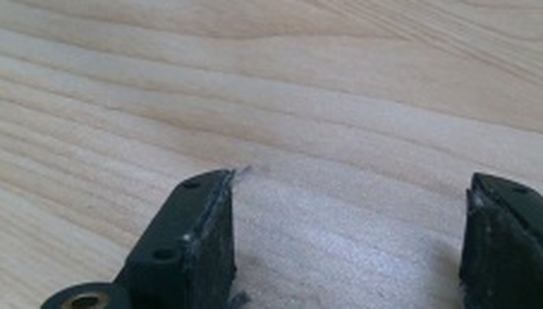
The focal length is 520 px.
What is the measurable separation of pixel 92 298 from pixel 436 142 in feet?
0.290

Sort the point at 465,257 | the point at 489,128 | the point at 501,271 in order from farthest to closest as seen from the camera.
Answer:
the point at 489,128, the point at 465,257, the point at 501,271

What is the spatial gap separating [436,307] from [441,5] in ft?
0.296

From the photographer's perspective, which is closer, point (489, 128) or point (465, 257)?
point (465, 257)

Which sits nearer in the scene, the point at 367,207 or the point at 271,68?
the point at 367,207

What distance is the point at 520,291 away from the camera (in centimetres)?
7.3

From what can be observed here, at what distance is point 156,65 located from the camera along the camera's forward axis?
142 millimetres

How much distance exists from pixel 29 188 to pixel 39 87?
3.0 centimetres

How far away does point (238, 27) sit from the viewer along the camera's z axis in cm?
14.9

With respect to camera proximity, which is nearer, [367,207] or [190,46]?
[367,207]

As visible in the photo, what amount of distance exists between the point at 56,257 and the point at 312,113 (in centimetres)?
6.7

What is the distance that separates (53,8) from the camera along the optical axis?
0.157 m

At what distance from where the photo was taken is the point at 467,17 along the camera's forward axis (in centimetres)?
14.8

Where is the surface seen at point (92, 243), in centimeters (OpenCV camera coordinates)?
(-3.9, 1.9, 11.4)

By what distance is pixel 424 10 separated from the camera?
0.150 m

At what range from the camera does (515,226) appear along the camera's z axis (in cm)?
7.5

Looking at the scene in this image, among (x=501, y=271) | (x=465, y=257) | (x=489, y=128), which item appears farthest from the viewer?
(x=489, y=128)

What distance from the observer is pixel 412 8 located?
151 mm

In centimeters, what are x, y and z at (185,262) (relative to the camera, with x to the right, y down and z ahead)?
(-1.1, 1.4, 6.8)

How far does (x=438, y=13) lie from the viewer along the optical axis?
0.490 ft

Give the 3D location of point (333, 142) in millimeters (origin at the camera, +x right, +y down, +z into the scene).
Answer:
(15, -3, 126)

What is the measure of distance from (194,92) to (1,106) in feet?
0.160

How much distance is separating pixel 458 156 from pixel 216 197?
0.064 m
